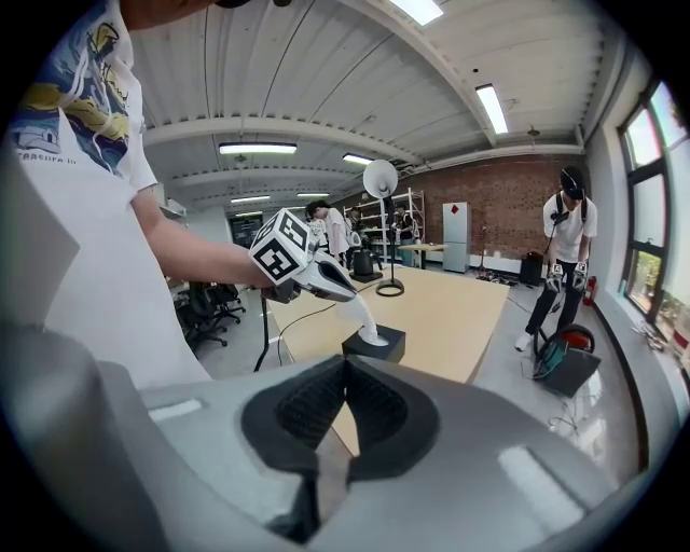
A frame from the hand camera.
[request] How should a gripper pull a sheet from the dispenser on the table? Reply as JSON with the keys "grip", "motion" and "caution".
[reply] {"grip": "pinch the exposed part of the sheet lightly", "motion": "pull slowly upward, away from the opening", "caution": "avoid jerking, since the paper can tear or the dispenser can lift"}
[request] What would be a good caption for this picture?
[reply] A hand-held gripper pulls a tissue from a black box on a wooden table in a busy workshop.
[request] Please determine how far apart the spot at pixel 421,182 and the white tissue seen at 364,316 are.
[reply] 4.77 metres
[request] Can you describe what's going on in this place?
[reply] In a bright workshop-like room with a brick wall and ceiling lights, someone in a white T-shirt reaches over a light wooden table with a gripper device that has black-and-white square markers on it. Other people are around the room, including one near the windows who is looking down and holding similar devices.
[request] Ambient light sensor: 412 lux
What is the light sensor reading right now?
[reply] 412 lux
